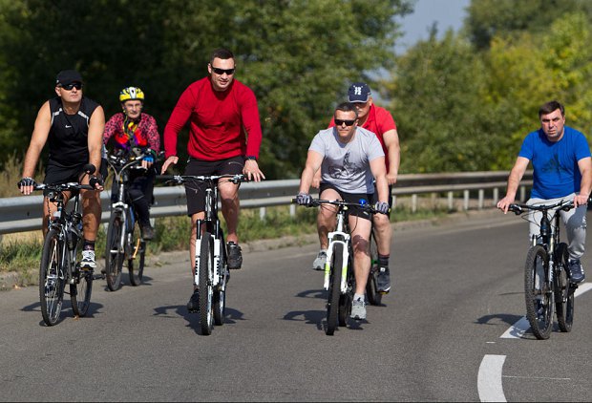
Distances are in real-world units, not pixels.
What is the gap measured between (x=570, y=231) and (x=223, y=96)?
10.0 ft

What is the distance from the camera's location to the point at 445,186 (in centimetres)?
4831

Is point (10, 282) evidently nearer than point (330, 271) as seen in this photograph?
No

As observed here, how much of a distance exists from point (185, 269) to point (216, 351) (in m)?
11.1

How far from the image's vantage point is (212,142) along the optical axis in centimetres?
1917

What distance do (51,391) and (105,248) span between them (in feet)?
39.2

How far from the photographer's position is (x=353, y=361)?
1576 centimetres

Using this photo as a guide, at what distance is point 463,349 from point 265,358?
1.81 m

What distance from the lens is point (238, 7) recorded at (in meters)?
66.7

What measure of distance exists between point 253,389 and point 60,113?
6.29 m

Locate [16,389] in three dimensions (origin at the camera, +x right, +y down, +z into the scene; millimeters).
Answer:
(-1594, 1071, 13570)

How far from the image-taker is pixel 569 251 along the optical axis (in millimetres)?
19656

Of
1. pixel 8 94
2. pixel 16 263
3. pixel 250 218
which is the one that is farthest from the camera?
pixel 8 94

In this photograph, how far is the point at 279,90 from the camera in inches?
2672

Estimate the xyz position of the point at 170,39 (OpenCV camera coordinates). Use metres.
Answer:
(-3.44, -4.44, 65.19)

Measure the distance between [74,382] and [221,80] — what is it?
5.29 meters

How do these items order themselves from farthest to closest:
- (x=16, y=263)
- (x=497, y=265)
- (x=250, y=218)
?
(x=250, y=218) → (x=497, y=265) → (x=16, y=263)

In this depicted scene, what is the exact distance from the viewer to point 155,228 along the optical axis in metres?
30.0

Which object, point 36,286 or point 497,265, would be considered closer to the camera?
point 36,286

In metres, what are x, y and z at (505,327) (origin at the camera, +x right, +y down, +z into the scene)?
(1.72, 1.03, 19.52)

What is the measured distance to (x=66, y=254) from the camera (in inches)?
745

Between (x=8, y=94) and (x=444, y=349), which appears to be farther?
(x=8, y=94)

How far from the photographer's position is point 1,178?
104ft
